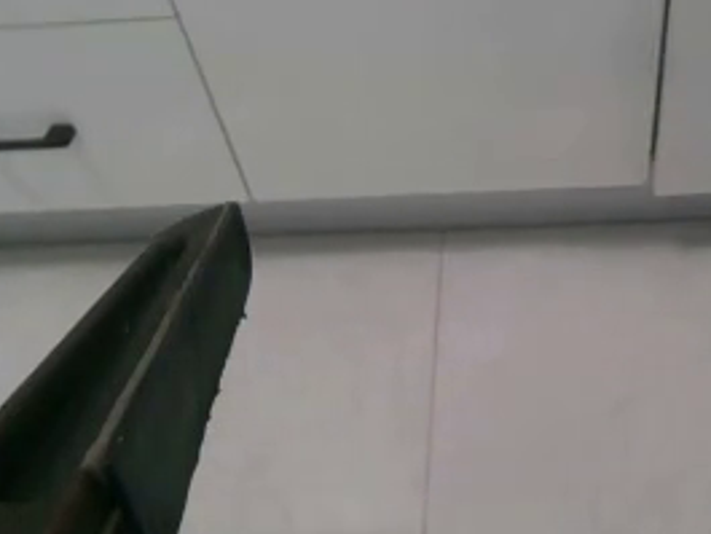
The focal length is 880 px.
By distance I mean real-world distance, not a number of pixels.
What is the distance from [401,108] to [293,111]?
0.098 metres

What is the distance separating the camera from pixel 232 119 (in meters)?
0.838

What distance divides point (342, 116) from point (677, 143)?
0.316 m

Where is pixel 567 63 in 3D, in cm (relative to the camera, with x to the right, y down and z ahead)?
(18.3, -17.8, 74.6)

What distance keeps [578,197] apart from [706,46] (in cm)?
25.7

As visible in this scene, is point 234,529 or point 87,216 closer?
point 234,529

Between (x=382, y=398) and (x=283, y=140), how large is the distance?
0.266 metres

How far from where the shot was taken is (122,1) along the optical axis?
751 mm

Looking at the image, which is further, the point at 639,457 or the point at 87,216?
the point at 87,216

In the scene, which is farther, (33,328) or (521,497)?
(33,328)

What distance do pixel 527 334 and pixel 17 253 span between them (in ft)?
1.958

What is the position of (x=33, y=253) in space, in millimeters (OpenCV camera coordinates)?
(-364, -15, 1080)

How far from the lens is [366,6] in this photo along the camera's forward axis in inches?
28.65

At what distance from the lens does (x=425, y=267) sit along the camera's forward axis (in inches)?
38.04

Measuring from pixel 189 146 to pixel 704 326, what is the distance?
1.772 ft

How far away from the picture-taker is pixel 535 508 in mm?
769

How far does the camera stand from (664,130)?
0.787 metres

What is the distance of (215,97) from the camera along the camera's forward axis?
0.820 m

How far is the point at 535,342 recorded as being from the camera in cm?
88.1

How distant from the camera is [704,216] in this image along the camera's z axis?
3.089ft

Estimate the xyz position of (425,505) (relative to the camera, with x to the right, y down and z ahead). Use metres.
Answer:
(0.063, 0.216, 0.792)
